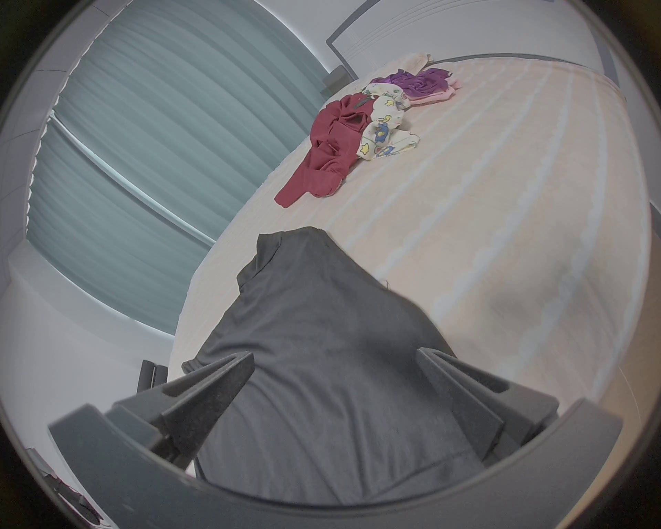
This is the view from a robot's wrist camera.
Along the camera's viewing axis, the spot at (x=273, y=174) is 1007 mm out.
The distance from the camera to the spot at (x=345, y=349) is 172 mm.
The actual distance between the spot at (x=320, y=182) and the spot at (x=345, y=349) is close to 317 mm.
